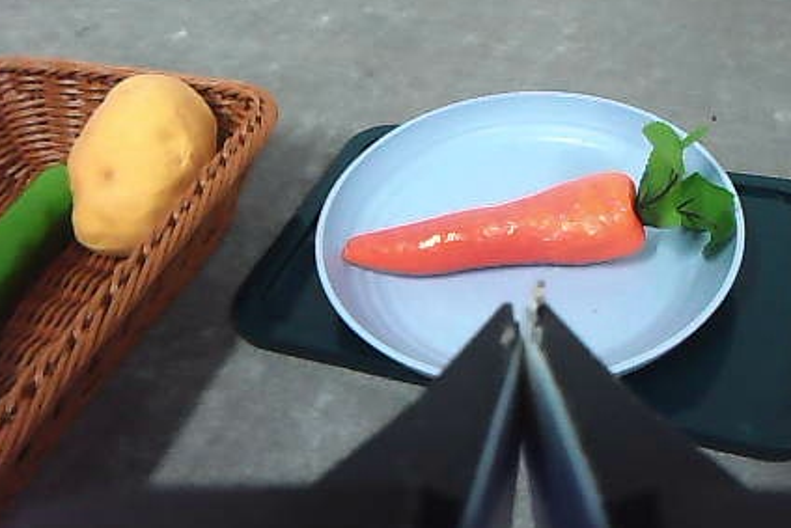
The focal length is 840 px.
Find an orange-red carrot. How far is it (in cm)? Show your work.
Location: (575, 222)
Endpoints: (382, 271), (634, 208)
Size in pixels = √((634 - 382)² + (271 - 208)²) = 260 px
Actual size ≈ 11.9 cm
Distance from the camera = focal length · actual size / size in pixels = 840 · 11.9 / 260 = 38.4 cm
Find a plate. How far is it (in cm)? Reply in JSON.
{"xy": [493, 148], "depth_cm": 45.6}
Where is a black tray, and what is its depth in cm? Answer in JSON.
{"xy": [745, 385], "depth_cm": 34.5}
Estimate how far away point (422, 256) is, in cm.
38.3
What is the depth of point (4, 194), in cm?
46.4
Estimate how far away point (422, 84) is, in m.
0.544
